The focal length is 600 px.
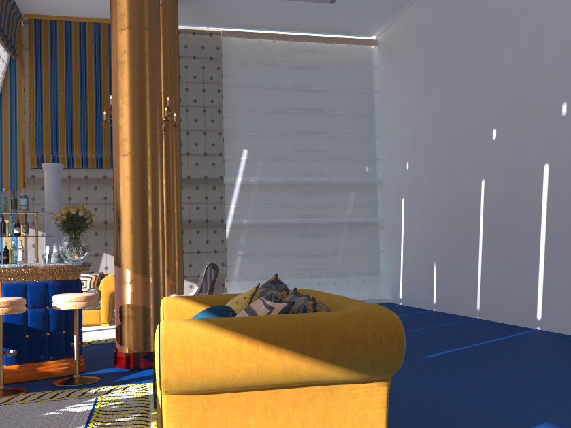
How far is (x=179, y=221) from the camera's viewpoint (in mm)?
10596

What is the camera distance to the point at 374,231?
13.0 metres

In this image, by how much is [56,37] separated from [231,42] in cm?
340

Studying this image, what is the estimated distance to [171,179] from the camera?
34.6 feet

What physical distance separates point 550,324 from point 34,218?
640 centimetres

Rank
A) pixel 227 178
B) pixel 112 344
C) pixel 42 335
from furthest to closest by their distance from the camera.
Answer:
pixel 227 178 → pixel 112 344 → pixel 42 335

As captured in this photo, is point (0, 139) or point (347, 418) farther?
point (0, 139)

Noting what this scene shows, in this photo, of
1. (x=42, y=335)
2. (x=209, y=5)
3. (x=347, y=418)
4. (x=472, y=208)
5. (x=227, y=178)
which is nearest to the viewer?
(x=347, y=418)

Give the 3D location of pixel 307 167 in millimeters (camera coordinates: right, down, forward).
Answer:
(463, -979, 12813)

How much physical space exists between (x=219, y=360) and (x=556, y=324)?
6.45 meters

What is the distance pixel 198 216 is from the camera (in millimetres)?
12396

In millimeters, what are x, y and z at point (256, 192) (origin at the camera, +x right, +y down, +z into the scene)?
(-591, -450, 12540)

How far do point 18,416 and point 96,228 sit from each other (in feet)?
26.3

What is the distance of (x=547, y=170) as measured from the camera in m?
7.66

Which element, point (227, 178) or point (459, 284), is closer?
point (459, 284)

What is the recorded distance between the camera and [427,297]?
1103 cm

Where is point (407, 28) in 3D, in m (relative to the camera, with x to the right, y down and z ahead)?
(2.38, -3.63, 11.83)

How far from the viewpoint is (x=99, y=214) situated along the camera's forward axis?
11974 millimetres

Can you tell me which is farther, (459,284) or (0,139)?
(0,139)

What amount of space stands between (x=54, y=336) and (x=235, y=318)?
3.86m

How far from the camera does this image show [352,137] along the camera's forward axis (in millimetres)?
13084

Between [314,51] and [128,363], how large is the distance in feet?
29.5

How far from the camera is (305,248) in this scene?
12.7m
